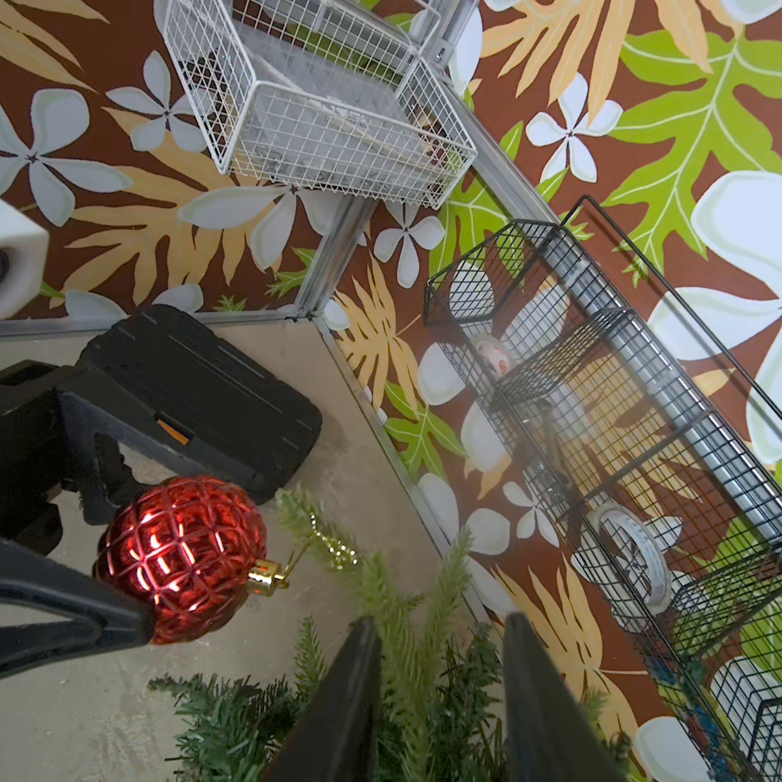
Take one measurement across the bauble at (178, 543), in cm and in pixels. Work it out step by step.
Real size: about 5.0 cm
Opposite edges: (138, 496), (235, 611)
Size in the image = sqrt((235 - 138)^2 + (611 - 496)^2) = 150 px
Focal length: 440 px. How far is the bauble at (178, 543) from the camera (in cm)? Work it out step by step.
Depth = focal length * real size / size in the image = 440 * 5.0 / 150 = 14.7 cm
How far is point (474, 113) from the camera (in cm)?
52.8
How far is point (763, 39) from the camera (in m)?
0.343
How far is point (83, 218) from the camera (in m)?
0.484
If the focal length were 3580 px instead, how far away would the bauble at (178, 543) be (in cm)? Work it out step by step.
Depth = focal length * real size / size in the image = 3580 * 5.0 / 150 = 119.3 cm
